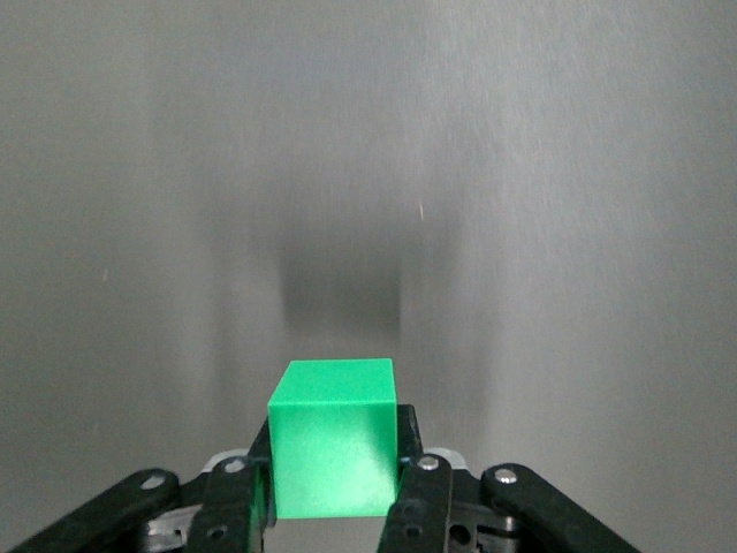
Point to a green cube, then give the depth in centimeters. (334, 440), 12.6 centimetres
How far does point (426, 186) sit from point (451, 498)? 11.9 centimetres
